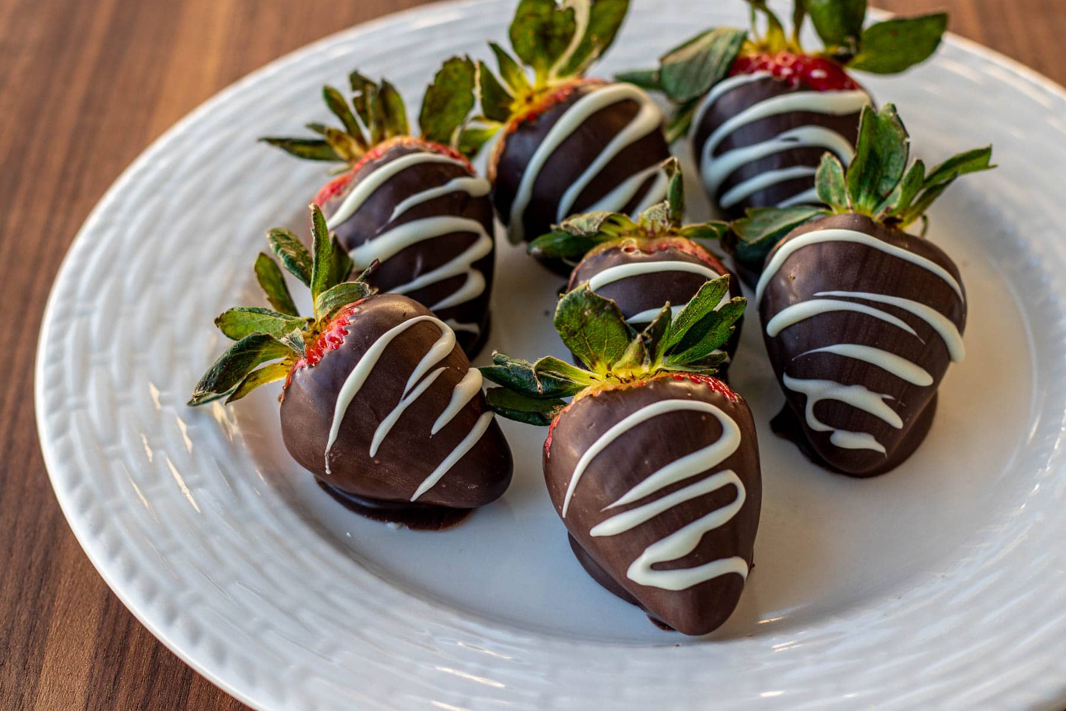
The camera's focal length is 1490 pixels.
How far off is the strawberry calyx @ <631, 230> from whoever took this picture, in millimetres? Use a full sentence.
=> The camera is separated from the strawberry calyx @ <631, 230> by 255 mm.
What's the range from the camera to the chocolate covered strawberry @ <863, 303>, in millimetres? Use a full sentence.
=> In this image, the depth of the chocolate covered strawberry @ <863, 303> is roughly 240 mm.
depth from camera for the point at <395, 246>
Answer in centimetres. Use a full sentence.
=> Measured from the camera, the point at <395, 246> is 25.7 cm away.
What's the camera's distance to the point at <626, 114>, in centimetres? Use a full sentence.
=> From the lens, the point at <626, 114> is about 27.4 cm away.
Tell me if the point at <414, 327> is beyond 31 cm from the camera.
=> no
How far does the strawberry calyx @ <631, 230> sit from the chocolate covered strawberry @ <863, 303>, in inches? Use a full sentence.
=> The vector from the chocolate covered strawberry @ <863, 303> to the strawberry calyx @ <631, 230> has a length of 1.6 in.
